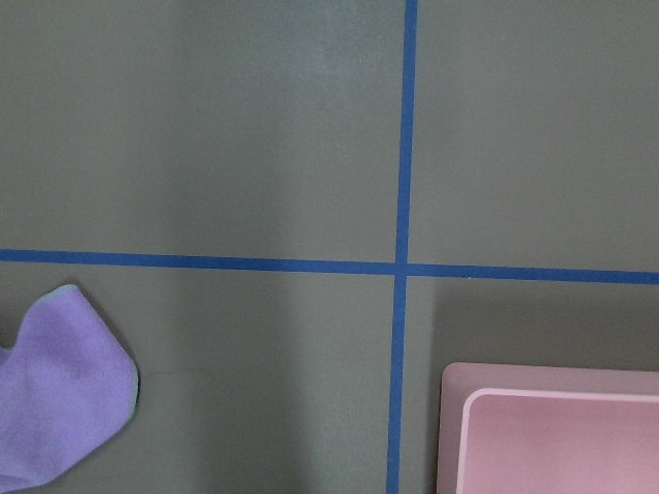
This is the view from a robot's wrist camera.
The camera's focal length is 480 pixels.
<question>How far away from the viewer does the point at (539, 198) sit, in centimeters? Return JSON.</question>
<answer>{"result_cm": 39.2}</answer>
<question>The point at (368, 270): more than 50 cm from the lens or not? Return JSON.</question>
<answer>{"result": false}</answer>
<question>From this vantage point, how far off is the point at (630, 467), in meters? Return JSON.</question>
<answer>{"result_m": 0.388}</answer>
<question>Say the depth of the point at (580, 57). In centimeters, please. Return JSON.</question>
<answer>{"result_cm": 39.0}</answer>
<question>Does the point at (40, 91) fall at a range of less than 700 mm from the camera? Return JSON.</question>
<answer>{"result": true}</answer>
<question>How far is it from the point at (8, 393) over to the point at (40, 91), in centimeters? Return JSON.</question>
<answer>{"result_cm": 25.2}</answer>
